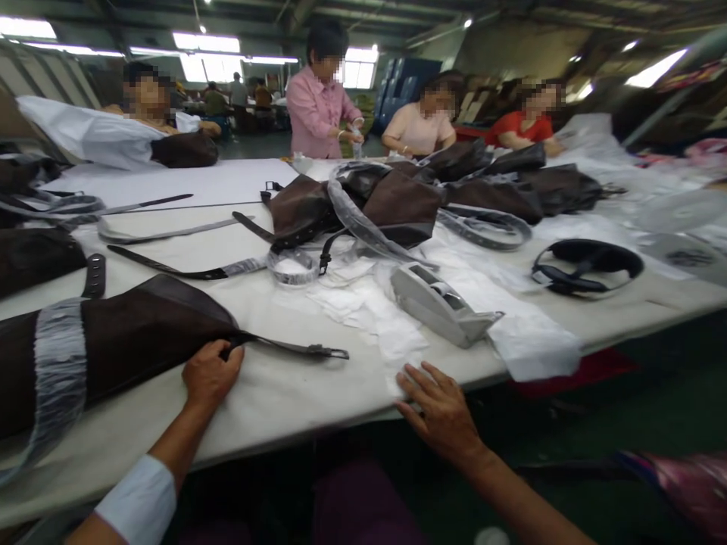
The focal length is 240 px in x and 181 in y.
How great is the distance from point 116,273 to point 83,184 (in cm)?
91.3

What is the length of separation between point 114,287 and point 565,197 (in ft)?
4.765

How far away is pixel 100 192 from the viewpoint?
847 millimetres

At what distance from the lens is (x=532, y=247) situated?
87.9 cm

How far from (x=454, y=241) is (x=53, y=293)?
1073 millimetres

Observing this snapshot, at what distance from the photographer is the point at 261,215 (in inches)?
31.17

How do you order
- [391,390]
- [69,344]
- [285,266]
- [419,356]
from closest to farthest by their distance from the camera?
[69,344] → [391,390] → [419,356] → [285,266]

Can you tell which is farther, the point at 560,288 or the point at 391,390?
the point at 560,288

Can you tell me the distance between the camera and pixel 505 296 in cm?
63.2

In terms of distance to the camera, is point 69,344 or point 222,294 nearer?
point 69,344

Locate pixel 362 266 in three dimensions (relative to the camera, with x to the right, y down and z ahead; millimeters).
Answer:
(-7, -19, 609)

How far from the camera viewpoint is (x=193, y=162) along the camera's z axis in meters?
1.073

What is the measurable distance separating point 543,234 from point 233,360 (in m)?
1.107

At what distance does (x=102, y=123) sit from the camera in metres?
0.741

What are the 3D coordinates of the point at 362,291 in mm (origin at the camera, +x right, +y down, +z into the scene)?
(-5, 57, 557)

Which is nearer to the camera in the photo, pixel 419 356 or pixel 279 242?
pixel 419 356

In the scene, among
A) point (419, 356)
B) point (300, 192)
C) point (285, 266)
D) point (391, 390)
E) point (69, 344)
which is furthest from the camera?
point (300, 192)

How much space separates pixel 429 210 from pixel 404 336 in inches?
17.48

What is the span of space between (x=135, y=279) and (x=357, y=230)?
1.808 feet

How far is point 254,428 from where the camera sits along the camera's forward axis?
292 millimetres

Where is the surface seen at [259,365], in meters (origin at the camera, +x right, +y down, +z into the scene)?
(-0.169, 0.202, 0.358)

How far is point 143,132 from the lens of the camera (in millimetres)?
863

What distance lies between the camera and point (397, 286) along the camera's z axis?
20.86 inches
